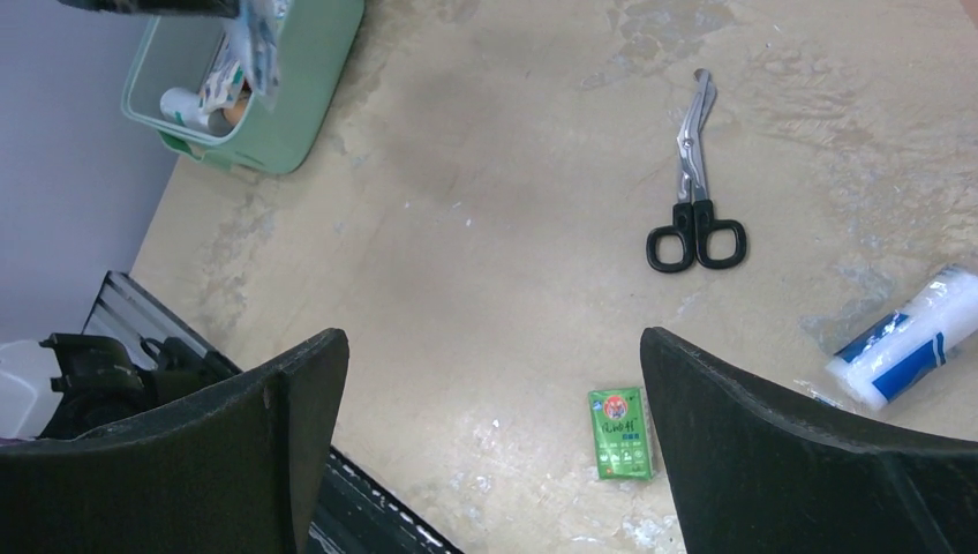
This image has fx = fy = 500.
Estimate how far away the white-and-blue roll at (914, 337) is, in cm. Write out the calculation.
Physical span ≈ 3.3 cm
Endpoints: (894, 312), (937, 366)
Span in pixels = √((937 - 894)² + (366 - 312)²) = 69 px
Depth = focal length × physical span / span in pixels = 500 × 3.3 / 69 = 23.9 cm
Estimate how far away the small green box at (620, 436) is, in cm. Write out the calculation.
Physical span ≈ 5.4 cm
Endpoints: (615, 389), (626, 477)
Span in pixels = √((626 - 615)² + (477 - 389)²) = 89 px
Depth = focal length × physical span / span in pixels = 500 × 5.4 / 89 = 30.3 cm
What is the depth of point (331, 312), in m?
0.481
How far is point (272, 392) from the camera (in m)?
0.100
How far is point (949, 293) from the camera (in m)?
0.248
